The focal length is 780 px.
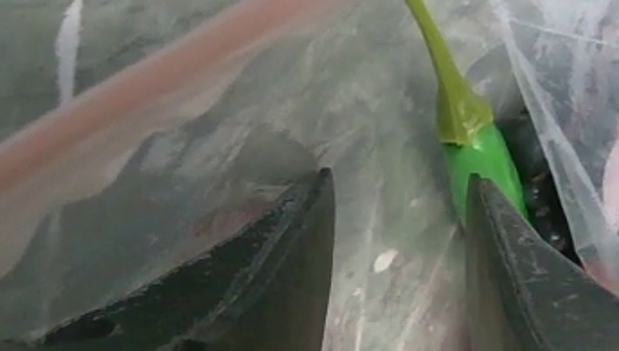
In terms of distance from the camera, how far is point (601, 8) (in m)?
0.224

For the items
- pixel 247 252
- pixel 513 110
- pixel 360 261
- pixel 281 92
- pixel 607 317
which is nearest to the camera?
pixel 607 317

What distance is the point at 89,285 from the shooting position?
0.417ft

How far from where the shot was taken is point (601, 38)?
0.225 m

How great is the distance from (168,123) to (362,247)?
2.59 inches

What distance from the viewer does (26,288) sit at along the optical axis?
11.9 cm

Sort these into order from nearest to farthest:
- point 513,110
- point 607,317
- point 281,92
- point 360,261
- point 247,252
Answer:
point 607,317, point 247,252, point 281,92, point 360,261, point 513,110

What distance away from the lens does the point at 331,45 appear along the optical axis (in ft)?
0.490

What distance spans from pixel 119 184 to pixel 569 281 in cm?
7.0

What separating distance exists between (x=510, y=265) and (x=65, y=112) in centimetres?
6.4

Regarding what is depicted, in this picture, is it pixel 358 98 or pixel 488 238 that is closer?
pixel 488 238

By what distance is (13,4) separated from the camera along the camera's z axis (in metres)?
0.104

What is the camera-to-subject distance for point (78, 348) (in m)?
0.071

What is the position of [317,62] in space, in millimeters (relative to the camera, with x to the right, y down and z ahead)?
(2, -22, 148)

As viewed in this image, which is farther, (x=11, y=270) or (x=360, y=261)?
(x=360, y=261)

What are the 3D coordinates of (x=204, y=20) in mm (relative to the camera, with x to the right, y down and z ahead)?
(-16, -25, 126)

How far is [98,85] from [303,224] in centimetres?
3.5

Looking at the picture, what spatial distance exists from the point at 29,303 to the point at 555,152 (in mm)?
138

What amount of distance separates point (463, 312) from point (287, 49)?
0.116 m

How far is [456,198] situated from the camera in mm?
193

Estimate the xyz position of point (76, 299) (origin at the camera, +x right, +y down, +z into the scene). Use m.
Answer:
(-0.034, 0.018, 0.126)

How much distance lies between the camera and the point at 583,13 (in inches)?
8.60

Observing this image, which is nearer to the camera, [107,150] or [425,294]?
[107,150]
